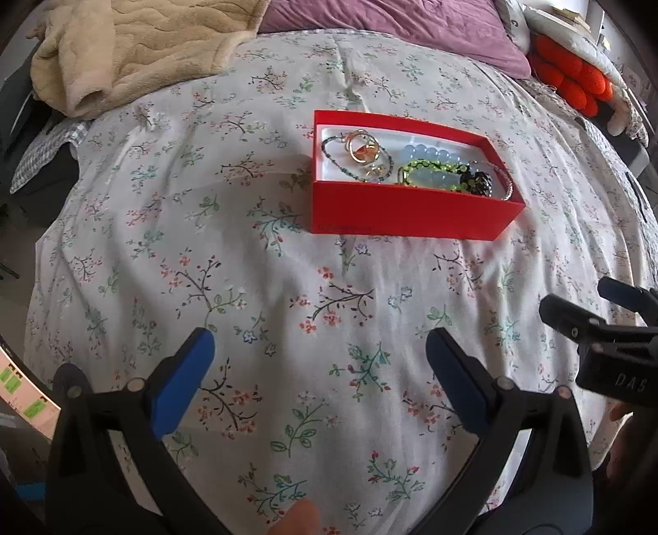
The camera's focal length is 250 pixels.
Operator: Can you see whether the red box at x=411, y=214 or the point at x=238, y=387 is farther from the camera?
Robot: The red box at x=411, y=214, I'd say.
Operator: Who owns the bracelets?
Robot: I can't tell from the photo who owns them.
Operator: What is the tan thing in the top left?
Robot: A fuzzy blanket or fabric item
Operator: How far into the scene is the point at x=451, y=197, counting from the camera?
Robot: Looks like 15.7cm.
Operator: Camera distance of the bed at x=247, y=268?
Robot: It's 18.5cm away.
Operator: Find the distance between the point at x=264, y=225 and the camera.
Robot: 19.5cm from the camera.
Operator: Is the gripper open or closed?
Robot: The gripper is open.
